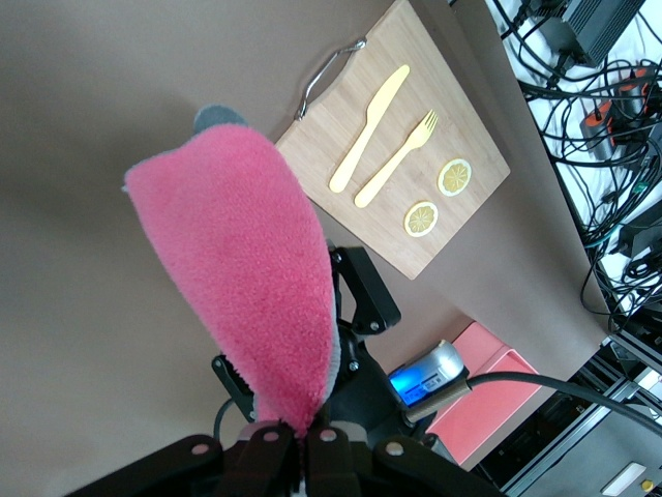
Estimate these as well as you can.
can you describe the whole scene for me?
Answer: a black gripper is holding up a fuzzy pink cloth over a plain grayish-brown surface. nearby is a wooden board with a pale yellow knife and fork and two lemon slices on it, plus a pink container. off to the right there's a messy tangle of black cables and some electronics.
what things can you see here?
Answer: there's a fuzzy pink cloth, a wooden board with a handle, a yellow knife and fork, two lemon slices, a pink container, part of a gripper and a lot of black cables.
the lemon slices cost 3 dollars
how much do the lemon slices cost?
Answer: 3 dollars
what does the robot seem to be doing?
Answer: moving a pink cloth, maybe to wipe something
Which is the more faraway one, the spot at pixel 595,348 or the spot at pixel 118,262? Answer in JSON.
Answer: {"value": "spot at pixel 595,348"}
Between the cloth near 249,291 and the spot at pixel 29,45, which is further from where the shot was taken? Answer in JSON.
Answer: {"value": "spot at pixel 29,45"}
